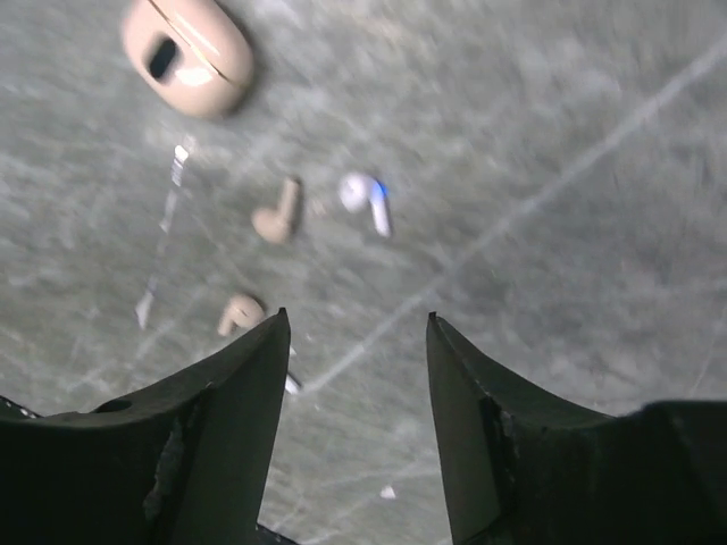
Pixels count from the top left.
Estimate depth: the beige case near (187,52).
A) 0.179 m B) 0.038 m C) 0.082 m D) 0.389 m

A

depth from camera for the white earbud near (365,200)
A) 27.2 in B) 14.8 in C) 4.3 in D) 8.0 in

D

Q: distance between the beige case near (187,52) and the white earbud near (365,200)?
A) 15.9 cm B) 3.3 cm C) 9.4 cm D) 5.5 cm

C

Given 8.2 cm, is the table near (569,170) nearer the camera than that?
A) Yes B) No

B

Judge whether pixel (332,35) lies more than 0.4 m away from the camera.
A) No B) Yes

A

